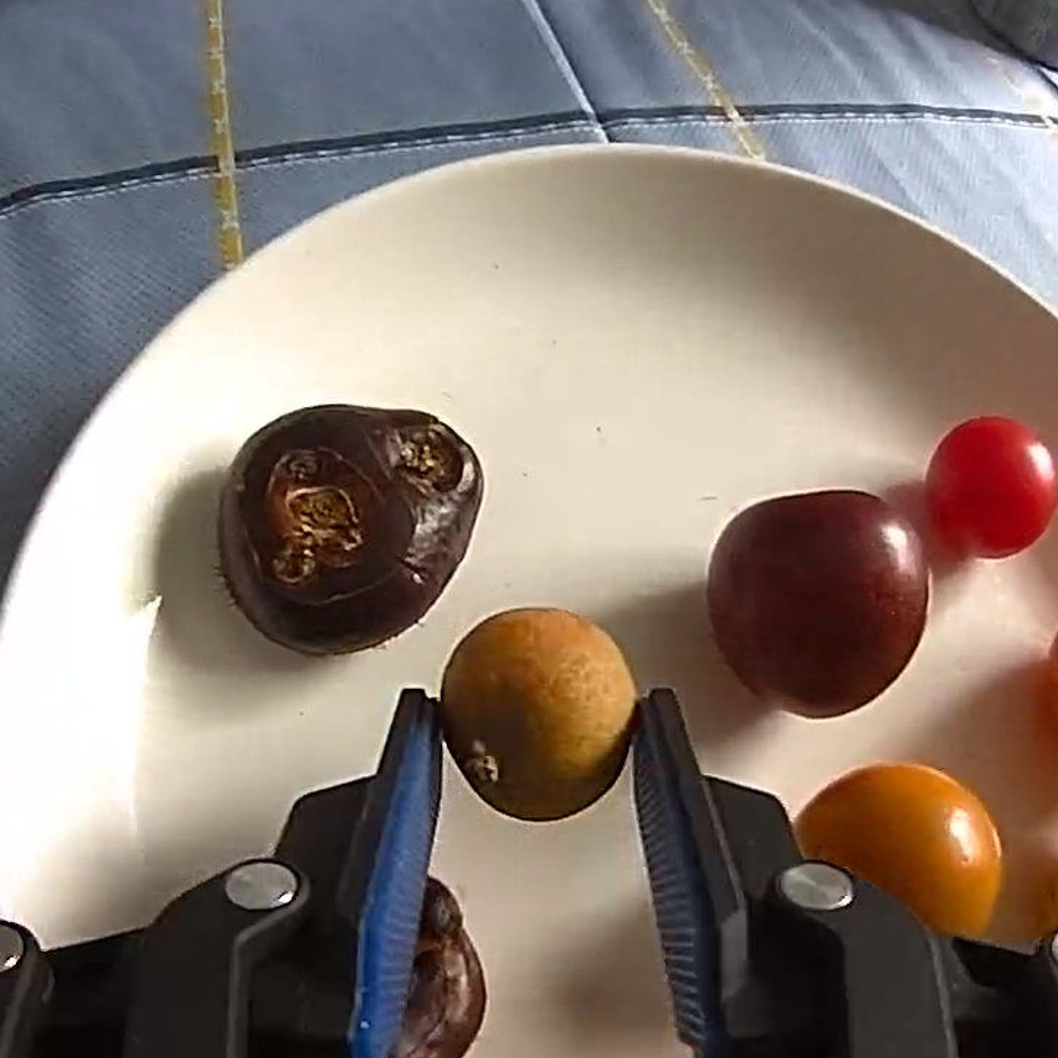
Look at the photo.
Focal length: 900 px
[INFO] nearer item, the brown longan vs the plate: The brown longan
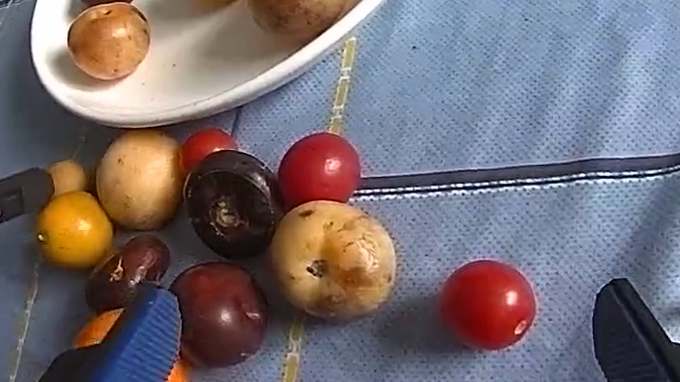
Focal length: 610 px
[INFO] nearer item, the dark plum vs the blue tablecloth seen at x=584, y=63: The dark plum
